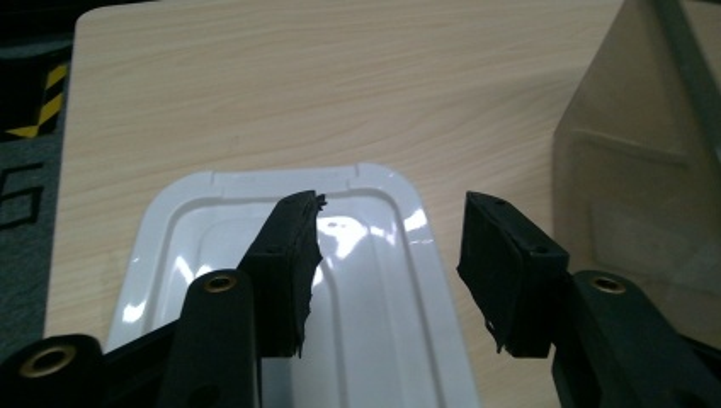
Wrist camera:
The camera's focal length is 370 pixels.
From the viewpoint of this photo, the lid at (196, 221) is 222 millimetres away.
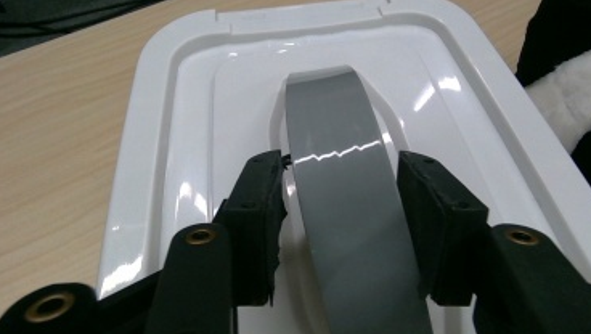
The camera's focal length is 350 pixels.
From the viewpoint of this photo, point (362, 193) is 97 millimetres away.
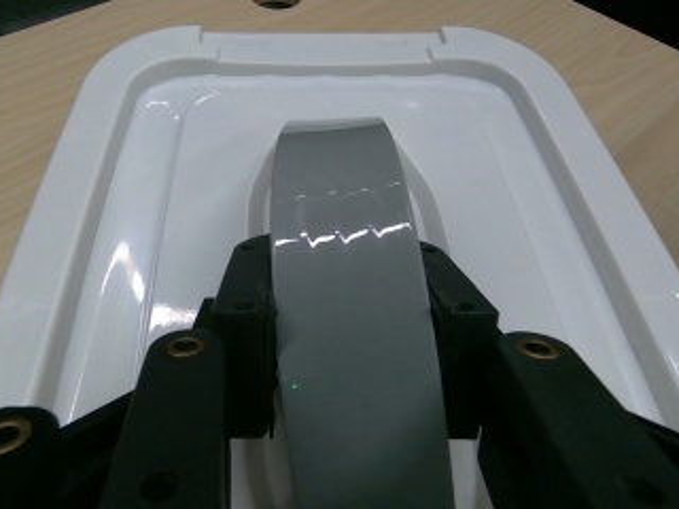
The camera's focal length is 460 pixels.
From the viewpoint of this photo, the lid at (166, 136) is 169 millimetres away.
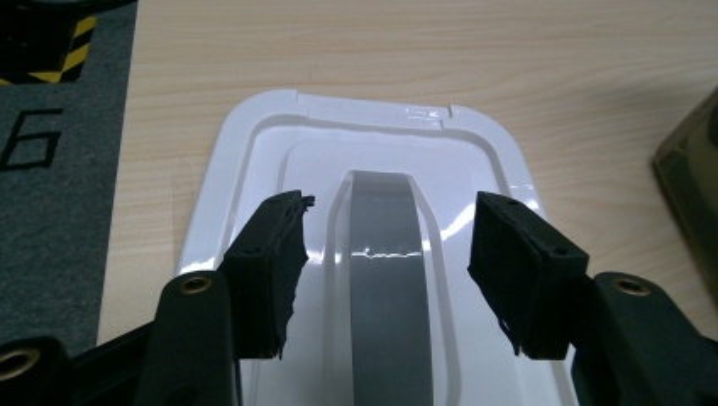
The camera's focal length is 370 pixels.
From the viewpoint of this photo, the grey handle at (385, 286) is 112 millimetres away.
